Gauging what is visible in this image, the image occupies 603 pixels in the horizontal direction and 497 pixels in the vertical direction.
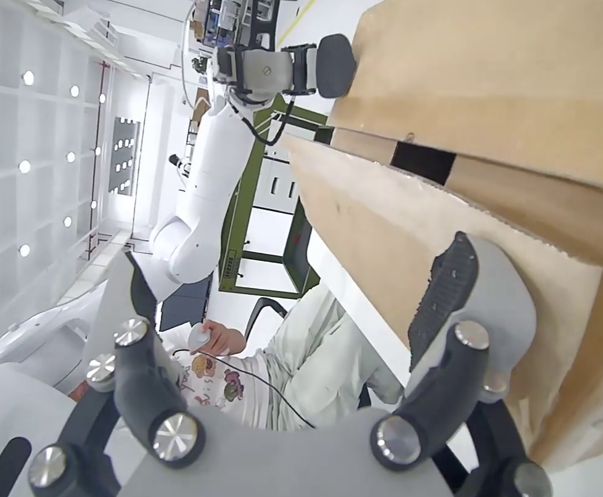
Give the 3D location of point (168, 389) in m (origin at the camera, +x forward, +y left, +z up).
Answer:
(0.068, 0.031, -0.033)

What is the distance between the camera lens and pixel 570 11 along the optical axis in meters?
0.105

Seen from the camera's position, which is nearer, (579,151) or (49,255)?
(579,151)

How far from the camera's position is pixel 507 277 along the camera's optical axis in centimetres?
7.9

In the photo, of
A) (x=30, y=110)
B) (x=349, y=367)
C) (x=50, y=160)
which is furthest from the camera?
(x=50, y=160)

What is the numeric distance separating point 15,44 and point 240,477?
275.75 inches

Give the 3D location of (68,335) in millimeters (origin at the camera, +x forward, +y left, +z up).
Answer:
(443, 365, -137)

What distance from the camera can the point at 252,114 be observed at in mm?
404

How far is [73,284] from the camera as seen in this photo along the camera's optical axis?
5.944 metres

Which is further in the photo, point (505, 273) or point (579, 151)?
point (579, 151)

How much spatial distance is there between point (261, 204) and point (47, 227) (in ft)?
19.501

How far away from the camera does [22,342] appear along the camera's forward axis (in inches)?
15.82

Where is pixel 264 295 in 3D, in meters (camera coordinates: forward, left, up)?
(1.083, 0.142, -0.171)

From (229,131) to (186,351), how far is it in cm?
67.5

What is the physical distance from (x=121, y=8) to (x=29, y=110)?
2450 mm

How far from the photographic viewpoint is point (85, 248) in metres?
6.387

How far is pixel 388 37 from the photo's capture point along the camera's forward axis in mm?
232

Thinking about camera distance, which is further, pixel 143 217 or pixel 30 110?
pixel 143 217

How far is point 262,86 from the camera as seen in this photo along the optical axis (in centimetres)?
31.2

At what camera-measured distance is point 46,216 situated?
5448mm

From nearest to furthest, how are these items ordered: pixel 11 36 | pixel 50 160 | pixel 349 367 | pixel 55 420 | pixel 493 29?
pixel 493 29 < pixel 55 420 < pixel 349 367 < pixel 11 36 < pixel 50 160

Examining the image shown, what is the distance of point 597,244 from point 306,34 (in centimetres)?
363.2

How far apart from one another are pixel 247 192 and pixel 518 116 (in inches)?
32.25
